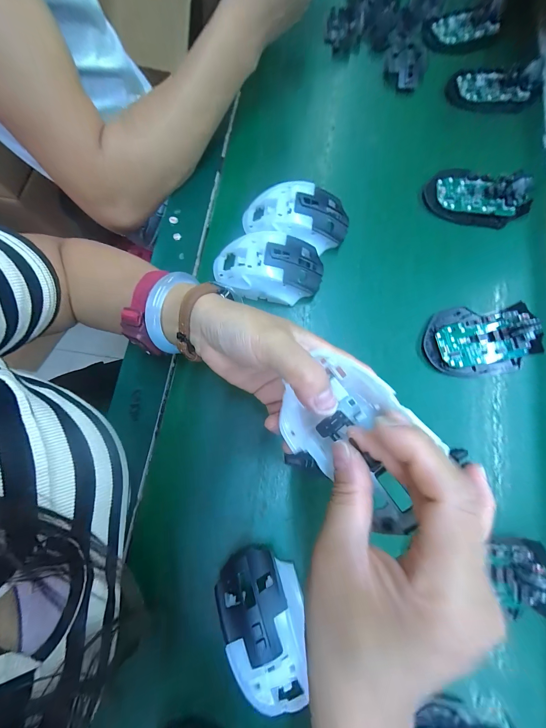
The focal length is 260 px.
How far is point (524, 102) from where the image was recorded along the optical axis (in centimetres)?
34.0

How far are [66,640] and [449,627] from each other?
0.20 metres

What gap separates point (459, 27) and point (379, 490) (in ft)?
1.98

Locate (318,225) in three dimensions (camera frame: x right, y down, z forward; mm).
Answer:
(49, -149, 280)

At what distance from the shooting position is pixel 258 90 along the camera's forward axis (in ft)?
1.06

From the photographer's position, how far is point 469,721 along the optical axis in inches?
8.26

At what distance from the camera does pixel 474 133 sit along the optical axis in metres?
0.38

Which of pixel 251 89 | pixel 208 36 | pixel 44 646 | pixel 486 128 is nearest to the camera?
pixel 44 646

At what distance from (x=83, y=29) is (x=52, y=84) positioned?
0.22 m

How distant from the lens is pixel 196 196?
1.030 ft

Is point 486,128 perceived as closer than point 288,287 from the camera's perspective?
No

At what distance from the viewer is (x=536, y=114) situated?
0.34m

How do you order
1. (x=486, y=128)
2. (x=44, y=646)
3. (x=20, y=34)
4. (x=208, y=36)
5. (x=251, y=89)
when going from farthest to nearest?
(x=486, y=128), (x=251, y=89), (x=208, y=36), (x=20, y=34), (x=44, y=646)

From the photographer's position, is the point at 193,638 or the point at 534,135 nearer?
the point at 193,638

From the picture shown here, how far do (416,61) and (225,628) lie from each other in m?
0.67

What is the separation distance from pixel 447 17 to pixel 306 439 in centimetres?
59.9

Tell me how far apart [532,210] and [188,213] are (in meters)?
0.40

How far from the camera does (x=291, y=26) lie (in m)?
0.30

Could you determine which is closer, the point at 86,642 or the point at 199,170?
the point at 86,642

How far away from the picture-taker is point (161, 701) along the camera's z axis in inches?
8.60

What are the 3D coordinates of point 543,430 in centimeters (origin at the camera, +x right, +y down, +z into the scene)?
(27.5, 6.8, 26.5)

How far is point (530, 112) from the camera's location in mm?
339

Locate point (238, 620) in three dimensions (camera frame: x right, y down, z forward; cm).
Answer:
(-2.7, 20.2, 20.4)
